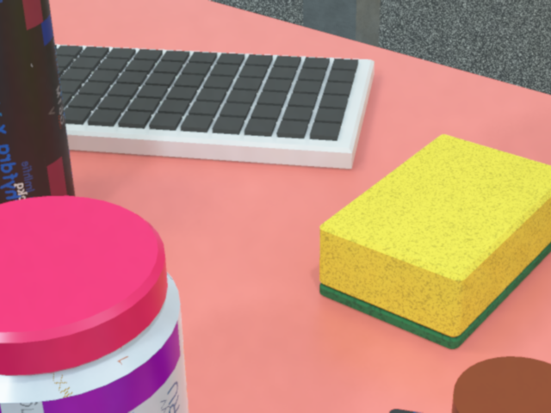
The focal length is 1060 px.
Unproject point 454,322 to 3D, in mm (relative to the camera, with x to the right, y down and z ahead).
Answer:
(76, 49, 455)

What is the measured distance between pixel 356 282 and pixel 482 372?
0.239 meters

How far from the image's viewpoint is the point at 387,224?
0.479 meters

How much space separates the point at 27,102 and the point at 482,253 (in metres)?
0.222

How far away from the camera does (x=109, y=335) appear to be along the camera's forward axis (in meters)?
0.290

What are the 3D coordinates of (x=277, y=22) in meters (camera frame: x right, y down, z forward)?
(0.002, -0.139, 0.801)

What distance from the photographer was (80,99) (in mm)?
651

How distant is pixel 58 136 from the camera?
0.526 meters

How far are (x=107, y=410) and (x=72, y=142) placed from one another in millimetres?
348

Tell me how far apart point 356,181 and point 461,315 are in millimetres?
154

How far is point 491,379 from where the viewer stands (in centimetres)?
23.9

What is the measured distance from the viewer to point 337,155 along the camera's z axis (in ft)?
1.959

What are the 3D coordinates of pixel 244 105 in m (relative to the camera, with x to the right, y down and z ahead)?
(-0.018, -0.061, 0.639)

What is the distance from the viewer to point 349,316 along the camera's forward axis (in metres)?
0.485

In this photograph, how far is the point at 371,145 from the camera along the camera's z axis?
2.059 ft

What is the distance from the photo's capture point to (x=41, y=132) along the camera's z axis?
0.514 meters
